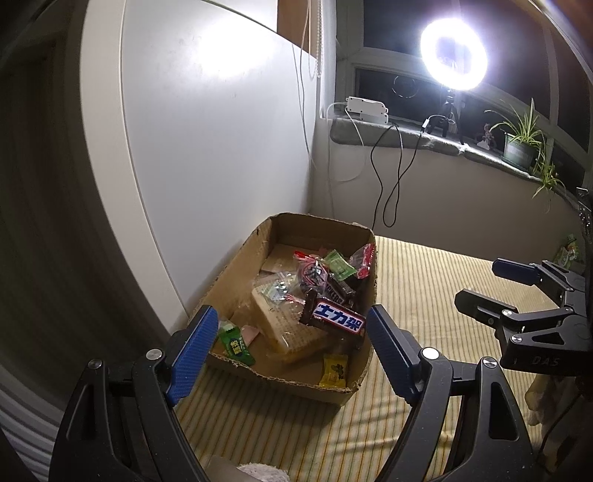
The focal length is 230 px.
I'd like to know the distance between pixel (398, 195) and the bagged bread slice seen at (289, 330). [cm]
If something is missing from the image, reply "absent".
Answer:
Straight-line distance, pixel (398, 195) to the bagged bread slice seen at (289, 330): 60.9 cm.
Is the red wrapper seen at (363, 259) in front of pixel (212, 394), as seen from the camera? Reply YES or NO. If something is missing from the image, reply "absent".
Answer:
NO.
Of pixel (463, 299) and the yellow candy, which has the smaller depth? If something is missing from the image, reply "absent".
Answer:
Between pixel (463, 299) and the yellow candy, the one that comes first in depth is pixel (463, 299).
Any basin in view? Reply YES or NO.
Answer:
NO.
